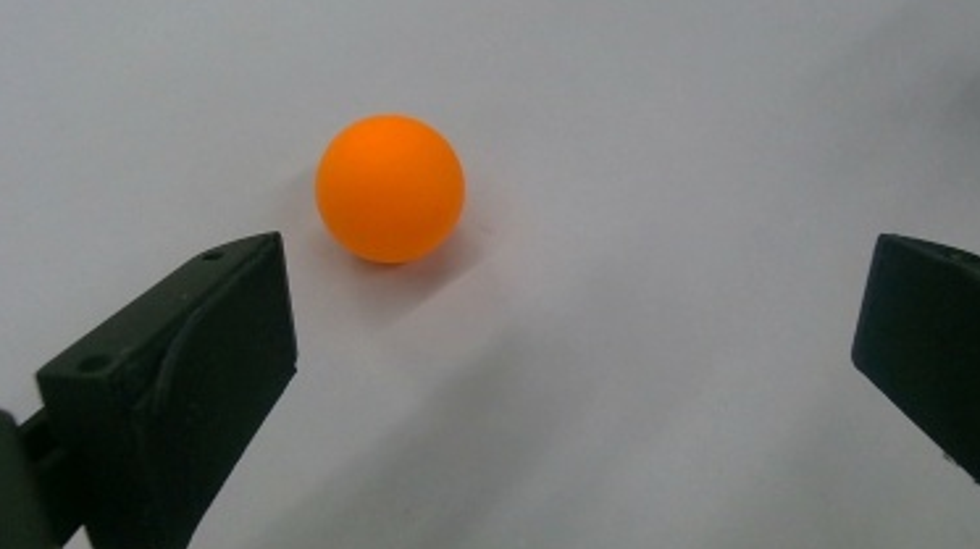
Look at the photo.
What's the grasp width for the ball?
Answer: 3.8 centimeters
camera to the ball distance pls
Answer: 14.4 centimeters
